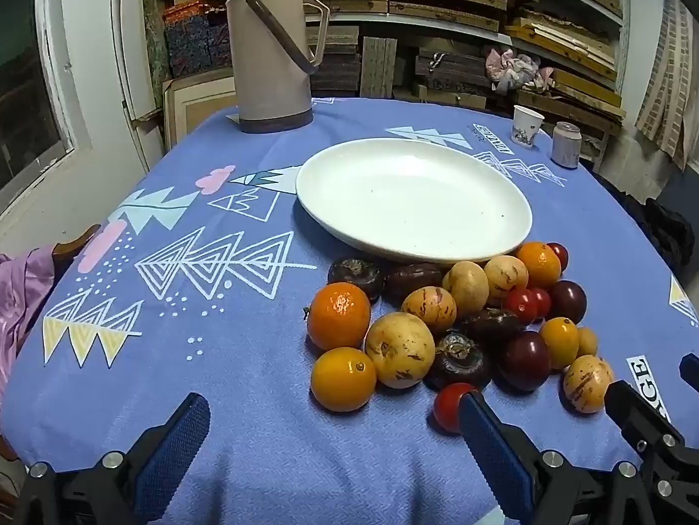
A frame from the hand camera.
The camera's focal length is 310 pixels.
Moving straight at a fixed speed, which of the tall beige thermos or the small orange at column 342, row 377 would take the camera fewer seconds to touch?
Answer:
the small orange
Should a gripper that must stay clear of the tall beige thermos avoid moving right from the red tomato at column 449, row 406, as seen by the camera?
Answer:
no
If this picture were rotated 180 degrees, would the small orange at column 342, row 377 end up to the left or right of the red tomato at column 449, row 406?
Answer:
right
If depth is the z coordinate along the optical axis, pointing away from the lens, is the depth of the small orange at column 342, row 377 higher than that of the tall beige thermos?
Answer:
no
